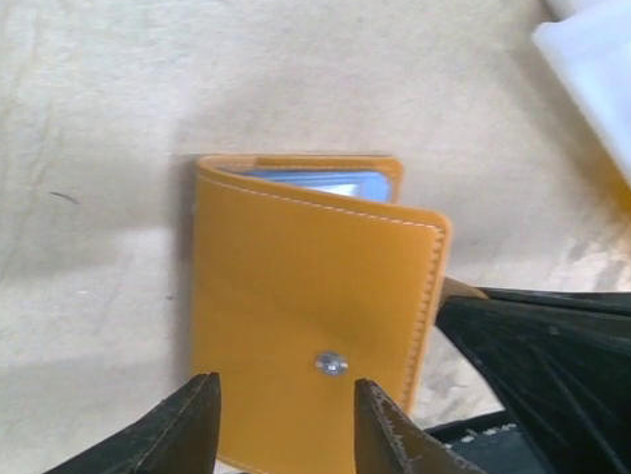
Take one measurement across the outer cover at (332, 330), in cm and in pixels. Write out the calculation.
Actual size ≈ 7.2 cm
Endpoints: (190, 321), (427, 336)
Apparent size = √((427 − 190)² + (336 − 321)²) = 237 px
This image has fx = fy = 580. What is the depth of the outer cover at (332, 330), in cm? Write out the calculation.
Depth = focal length × actual size ÷ apparent size = 580 × 7.2 ÷ 237 = 17.6 cm
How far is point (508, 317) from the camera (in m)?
0.188
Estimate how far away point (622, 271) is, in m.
0.340
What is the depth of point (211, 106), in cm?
16.7
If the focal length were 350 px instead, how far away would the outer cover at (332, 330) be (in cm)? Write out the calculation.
Depth = focal length × actual size ÷ apparent size = 350 × 7.2 ÷ 237 = 10.6 cm
